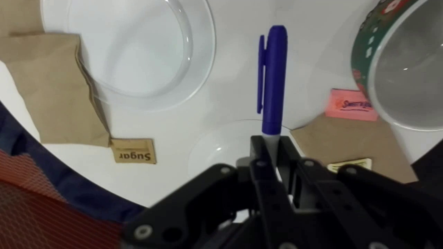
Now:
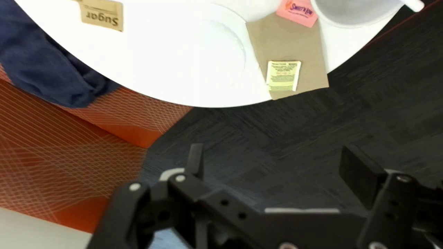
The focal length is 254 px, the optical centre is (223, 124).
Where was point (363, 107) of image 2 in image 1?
out of view
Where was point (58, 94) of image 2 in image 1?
[109, 214]
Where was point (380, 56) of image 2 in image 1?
out of view
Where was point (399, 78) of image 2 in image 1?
out of view
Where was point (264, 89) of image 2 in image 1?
hidden
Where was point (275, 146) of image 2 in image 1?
hidden
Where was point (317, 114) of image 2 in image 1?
hidden
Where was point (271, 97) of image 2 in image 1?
hidden
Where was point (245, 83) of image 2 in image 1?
hidden
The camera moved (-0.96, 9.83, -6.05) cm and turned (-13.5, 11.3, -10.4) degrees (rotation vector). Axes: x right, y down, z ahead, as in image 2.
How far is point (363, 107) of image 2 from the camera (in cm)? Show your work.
Match in image 1: out of view, so can't triangulate
Depth ≈ 151.0 cm
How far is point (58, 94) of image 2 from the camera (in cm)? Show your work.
Match in image 1: (109, 214)
Lens distortion: small
Without the rotation = (109, 214) rotated by (13.5, -11.3, 10.4) degrees = (39, 130)
Shift in y = 130 − 94 = 36 px
Pixels from centre = 130 − 124 = 6 px
Depth = (focal length × move down − pixels from centre × move ahead) ÷ shift = (254 × 9.83 − 6 × (-6.05)) ÷ 36 = (2496.82 − (-36.3)) ÷ 36 = 2533.12 ÷ 36 = 70.4 cm
